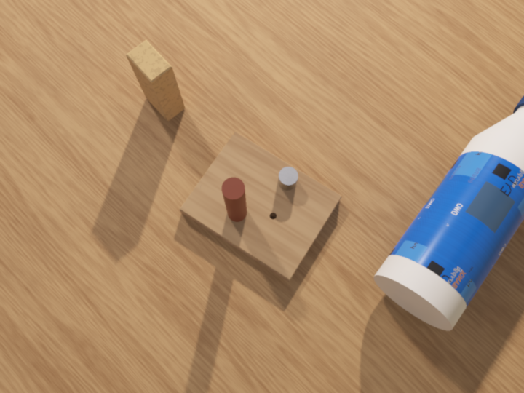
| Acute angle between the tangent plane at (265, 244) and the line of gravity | 90 degrees |
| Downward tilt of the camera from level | 74 degrees |
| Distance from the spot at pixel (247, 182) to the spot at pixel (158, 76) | 87 millimetres |
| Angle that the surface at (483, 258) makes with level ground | 34 degrees |
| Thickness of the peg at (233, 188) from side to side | 13 millimetres |
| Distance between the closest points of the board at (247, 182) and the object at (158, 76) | 42 millimetres |
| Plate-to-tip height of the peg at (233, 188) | 54 millimetres |
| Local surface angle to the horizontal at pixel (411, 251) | 48 degrees |
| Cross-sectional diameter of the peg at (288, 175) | 12 millimetres |
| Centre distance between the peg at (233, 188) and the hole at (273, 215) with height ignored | 23 millimetres |
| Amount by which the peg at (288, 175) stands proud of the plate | 12 millimetres |
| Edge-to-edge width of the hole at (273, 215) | 5 millimetres |
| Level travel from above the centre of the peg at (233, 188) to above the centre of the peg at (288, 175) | 39 millimetres |
